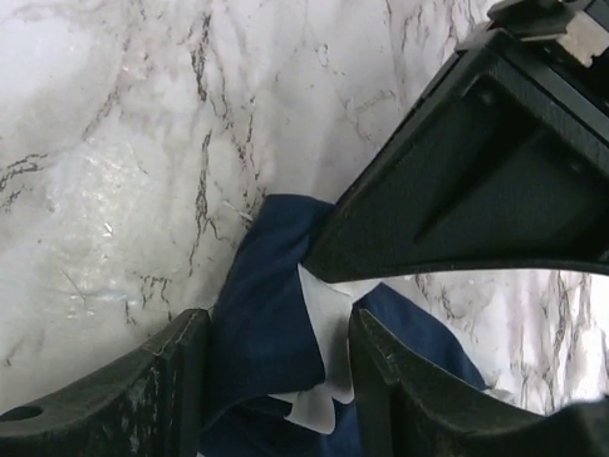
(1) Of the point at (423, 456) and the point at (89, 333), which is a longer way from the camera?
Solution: The point at (89, 333)
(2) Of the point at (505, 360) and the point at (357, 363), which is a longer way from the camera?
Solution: The point at (505, 360)
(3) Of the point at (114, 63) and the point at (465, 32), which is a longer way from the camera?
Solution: The point at (465, 32)
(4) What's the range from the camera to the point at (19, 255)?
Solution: 5.0 inches
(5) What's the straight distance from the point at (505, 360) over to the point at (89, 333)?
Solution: 7.8 inches
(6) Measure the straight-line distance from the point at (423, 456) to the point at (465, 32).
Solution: 9.5 inches
